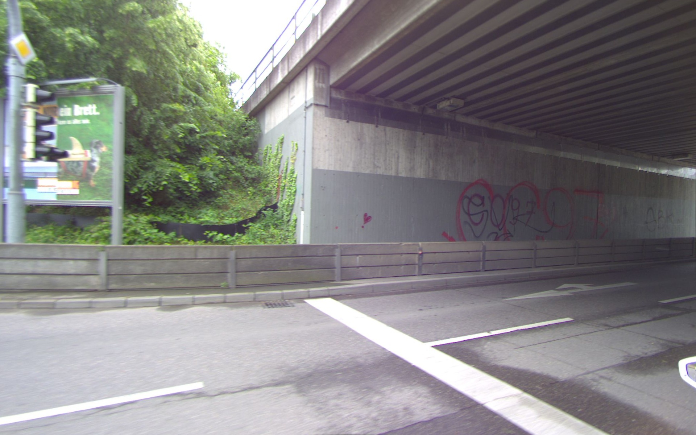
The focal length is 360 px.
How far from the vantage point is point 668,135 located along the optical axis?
14.8m

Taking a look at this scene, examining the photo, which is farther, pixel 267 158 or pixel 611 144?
pixel 611 144

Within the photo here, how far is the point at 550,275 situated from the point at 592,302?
2.92m

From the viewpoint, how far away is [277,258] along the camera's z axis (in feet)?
23.1

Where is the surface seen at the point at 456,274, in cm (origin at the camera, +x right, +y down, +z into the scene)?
(253, 126, 855)

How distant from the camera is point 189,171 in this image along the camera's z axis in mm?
10983

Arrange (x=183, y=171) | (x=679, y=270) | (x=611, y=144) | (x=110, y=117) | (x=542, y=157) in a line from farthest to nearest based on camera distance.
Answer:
1. (x=611, y=144)
2. (x=542, y=157)
3. (x=679, y=270)
4. (x=183, y=171)
5. (x=110, y=117)

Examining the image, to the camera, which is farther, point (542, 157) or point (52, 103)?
point (542, 157)

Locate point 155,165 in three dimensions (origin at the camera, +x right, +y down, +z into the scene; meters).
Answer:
(-5.61, -1.51, 10.28)

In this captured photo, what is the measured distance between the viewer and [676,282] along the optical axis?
29.2 ft

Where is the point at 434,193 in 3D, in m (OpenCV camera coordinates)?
(2.77, -0.84, 11.77)

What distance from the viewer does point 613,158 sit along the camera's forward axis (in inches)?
667

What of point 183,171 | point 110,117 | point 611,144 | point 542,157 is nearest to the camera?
point 110,117

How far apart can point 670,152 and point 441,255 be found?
17569 mm

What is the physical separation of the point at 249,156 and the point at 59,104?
6478 millimetres

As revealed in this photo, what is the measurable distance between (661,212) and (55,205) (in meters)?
27.4

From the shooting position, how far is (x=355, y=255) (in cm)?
772

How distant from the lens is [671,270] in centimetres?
1097

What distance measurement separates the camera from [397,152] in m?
11.0

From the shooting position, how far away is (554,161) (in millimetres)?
14707

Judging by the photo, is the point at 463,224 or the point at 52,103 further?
the point at 463,224

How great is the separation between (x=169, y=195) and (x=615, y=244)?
15204 mm

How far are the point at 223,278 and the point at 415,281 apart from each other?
4072 millimetres
